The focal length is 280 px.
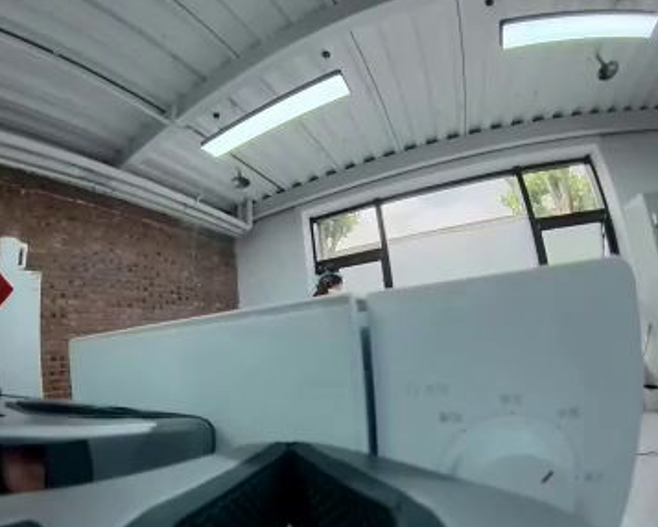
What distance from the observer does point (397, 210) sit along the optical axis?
11.142ft

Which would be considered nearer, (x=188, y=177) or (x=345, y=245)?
(x=188, y=177)

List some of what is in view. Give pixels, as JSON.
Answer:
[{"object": "door", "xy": [216, 376]}]

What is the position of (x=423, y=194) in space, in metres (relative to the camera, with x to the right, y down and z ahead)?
(1.129, -0.835, 3.305)

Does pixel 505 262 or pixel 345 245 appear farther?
pixel 345 245

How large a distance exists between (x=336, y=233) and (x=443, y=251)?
134.0cm

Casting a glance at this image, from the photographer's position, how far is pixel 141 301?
2.340m

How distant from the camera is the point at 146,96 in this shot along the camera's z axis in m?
1.730

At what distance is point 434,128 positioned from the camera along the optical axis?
2748mm

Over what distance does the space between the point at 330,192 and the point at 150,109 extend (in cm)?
218.1

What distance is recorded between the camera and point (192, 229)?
10.490 ft

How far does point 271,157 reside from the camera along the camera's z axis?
114.18 inches

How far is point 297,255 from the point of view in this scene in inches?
138.59

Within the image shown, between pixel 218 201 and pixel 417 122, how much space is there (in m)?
2.541

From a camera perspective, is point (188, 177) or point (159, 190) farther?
point (188, 177)

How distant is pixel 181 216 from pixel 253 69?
6.468 ft

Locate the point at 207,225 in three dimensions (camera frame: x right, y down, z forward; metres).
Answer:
(-1.539, -0.514, 3.334)

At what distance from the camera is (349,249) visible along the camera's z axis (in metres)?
3.546
